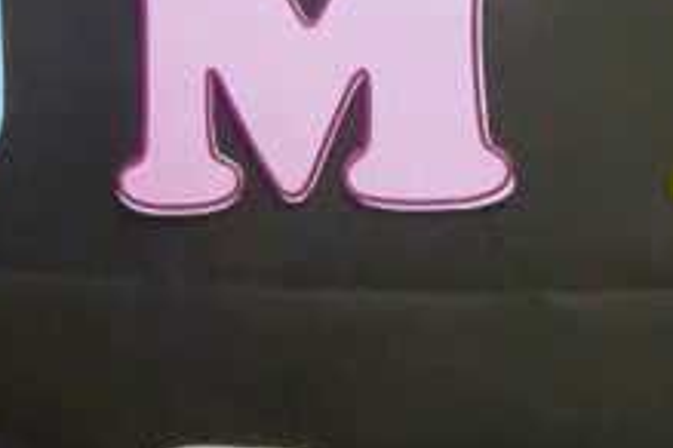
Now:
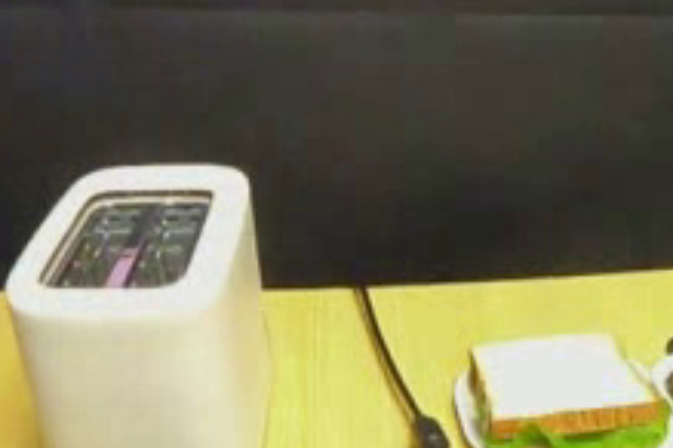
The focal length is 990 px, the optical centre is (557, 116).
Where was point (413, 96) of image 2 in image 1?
[507, 367]
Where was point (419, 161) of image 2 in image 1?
[515, 430]
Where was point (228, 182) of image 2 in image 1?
out of view
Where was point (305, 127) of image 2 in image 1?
[396, 403]
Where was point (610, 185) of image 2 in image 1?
out of view
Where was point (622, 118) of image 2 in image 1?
out of view
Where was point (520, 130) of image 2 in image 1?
[619, 399]
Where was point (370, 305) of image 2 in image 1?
out of view
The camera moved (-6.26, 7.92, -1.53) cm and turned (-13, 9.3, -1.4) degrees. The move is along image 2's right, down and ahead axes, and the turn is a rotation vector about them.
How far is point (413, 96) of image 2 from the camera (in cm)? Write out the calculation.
Same point in image 1: (507, 367)
Lens distortion: too large to triangulate
Estimated depth ≈ 94.1 cm
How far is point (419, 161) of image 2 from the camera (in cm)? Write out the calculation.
Same point in image 1: (515, 430)
Lens distortion: too large to triangulate
Estimated depth ≈ 96.2 cm
